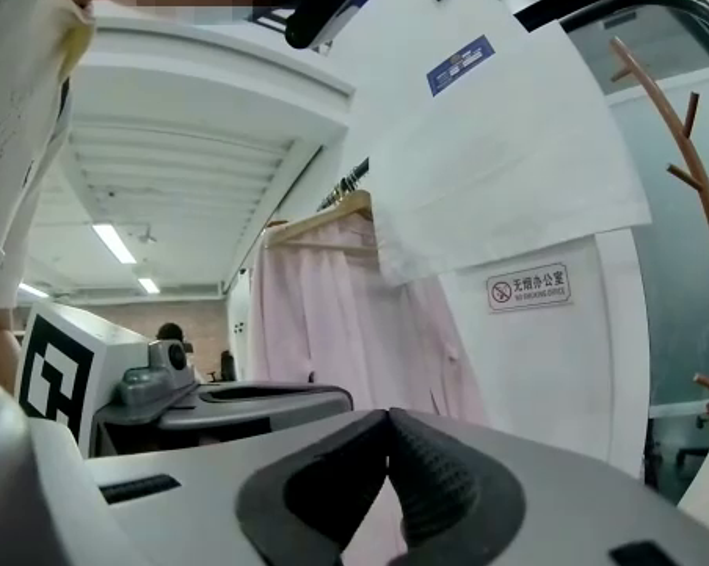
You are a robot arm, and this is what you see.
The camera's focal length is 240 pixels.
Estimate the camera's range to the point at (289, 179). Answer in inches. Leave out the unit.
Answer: 78.6
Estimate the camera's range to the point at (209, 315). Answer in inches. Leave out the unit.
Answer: 229.0
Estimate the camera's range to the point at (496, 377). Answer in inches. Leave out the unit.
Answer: 24.8
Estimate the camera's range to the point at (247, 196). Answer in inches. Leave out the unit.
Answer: 97.7
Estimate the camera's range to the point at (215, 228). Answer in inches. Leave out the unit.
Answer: 120.2
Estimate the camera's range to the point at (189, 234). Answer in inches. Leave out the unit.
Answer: 119.6
